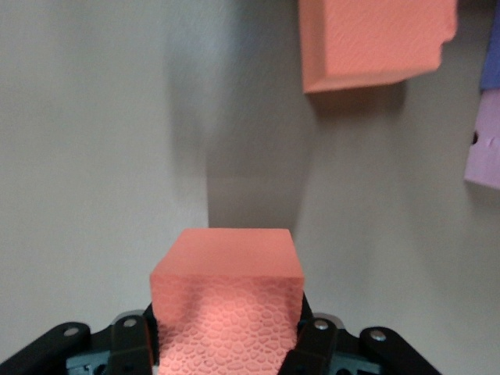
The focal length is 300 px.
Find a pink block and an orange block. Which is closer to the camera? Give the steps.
Pink block: pixel (483, 162), depth ≈ 19.5 cm
Orange block: pixel (228, 285), depth ≈ 11.0 cm
Comparison: 11.0 < 19.5
Closer to the camera: orange block
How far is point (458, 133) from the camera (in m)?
0.203
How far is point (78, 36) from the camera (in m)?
0.190
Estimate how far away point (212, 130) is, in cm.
20.3
